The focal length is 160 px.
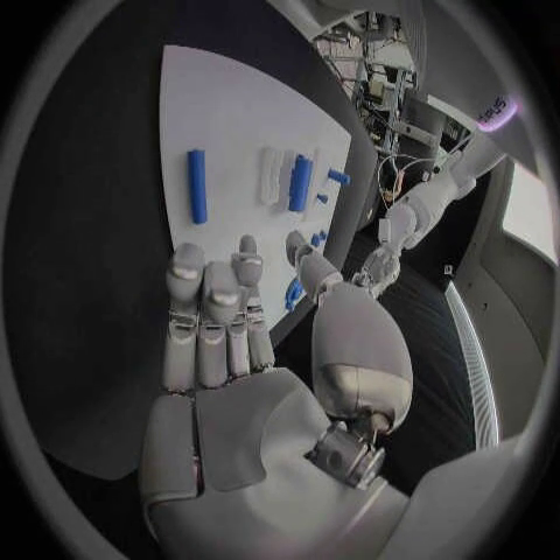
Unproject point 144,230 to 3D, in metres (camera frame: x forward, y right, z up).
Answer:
(0.102, -0.113, 0.033)

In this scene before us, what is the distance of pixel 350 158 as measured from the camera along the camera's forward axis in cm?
33.4

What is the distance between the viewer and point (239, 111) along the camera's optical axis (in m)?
0.111

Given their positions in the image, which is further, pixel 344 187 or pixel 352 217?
pixel 352 217

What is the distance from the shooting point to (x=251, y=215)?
0.183 metres

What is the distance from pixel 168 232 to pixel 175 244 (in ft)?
0.037

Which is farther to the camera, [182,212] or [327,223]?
[327,223]

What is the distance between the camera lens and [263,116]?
0.424 feet

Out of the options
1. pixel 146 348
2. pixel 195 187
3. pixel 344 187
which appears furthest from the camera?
pixel 344 187

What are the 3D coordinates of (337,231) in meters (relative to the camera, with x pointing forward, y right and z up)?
(0.496, 0.208, 0.128)

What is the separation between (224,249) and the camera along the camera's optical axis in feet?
0.575

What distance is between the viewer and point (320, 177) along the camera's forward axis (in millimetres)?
255

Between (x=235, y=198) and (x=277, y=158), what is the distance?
0.065 m

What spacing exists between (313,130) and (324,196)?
0.324 ft

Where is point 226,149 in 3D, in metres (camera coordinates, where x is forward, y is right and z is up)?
(0.123, -0.046, 0.097)

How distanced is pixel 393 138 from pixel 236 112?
145.9cm

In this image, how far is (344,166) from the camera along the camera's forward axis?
1.061ft

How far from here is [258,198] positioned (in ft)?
0.590

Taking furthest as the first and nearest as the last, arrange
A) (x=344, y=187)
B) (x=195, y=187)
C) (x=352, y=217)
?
(x=352, y=217), (x=344, y=187), (x=195, y=187)

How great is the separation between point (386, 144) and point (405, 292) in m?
1.454

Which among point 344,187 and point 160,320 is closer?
point 160,320

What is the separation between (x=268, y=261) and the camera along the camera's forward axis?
0.256m

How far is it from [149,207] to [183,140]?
2.02 inches
